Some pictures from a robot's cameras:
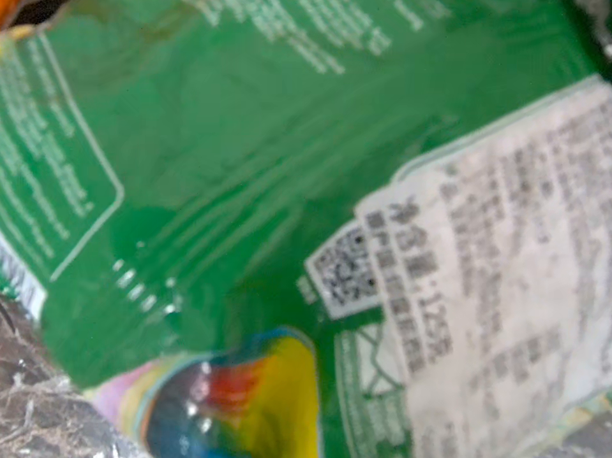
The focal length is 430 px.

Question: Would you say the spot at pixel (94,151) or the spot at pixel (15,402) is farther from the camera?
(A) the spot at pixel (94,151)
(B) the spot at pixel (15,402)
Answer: B

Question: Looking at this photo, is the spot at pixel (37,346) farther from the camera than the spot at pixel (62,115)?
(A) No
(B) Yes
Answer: B

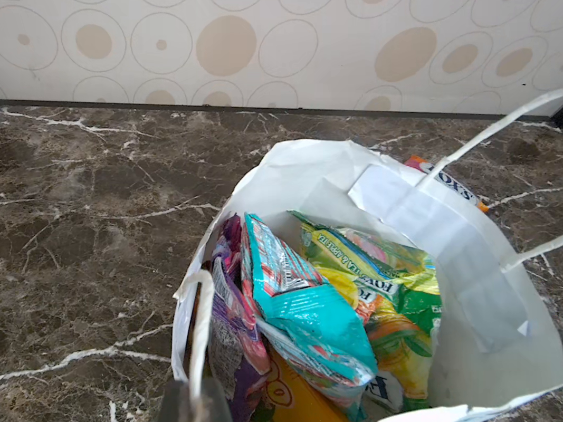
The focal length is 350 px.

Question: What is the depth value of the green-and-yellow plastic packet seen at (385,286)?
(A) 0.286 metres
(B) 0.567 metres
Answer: A

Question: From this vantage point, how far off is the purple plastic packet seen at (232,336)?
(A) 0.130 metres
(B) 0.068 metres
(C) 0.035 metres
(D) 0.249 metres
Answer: D

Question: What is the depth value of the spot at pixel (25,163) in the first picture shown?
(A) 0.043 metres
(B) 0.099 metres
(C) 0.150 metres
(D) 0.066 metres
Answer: D

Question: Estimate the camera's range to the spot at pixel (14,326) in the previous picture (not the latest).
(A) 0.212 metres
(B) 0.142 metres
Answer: B

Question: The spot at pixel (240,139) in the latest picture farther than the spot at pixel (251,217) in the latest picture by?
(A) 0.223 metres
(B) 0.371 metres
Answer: B

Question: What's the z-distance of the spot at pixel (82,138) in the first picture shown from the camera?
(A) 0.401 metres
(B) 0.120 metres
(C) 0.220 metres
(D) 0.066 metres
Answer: D

